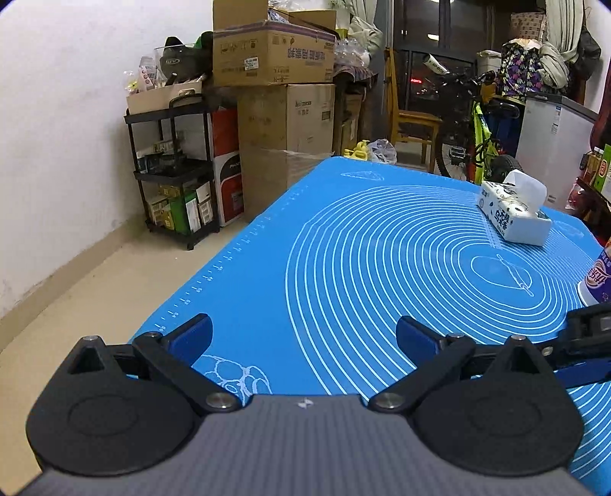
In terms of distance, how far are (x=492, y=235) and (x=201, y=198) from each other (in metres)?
1.030

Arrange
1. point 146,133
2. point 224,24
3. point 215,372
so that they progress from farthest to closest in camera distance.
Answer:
point 146,133 → point 224,24 → point 215,372

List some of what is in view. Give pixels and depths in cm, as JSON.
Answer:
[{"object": "white tissue box", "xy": [514, 213], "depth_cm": 34.2}, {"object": "black shelf", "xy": [176, 171], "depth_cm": 96.9}]

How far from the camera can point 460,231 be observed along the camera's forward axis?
1.266ft

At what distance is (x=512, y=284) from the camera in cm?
28.4

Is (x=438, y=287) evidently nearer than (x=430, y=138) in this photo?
Yes

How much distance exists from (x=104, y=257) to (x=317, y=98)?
1137 millimetres

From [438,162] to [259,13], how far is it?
1.494 meters

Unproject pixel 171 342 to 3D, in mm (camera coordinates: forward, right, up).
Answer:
(99, -53, -37)

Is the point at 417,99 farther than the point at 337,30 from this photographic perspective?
Yes

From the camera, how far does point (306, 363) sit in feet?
0.693

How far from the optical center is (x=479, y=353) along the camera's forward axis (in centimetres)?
8.2

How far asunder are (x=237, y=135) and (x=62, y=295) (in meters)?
1.006

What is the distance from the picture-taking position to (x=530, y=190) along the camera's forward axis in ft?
1.106

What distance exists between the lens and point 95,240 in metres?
0.970

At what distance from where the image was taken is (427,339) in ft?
0.351

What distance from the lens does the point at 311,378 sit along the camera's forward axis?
0.656 feet

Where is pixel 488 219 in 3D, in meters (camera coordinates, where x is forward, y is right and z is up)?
(0.425, 0.317, 0.052)
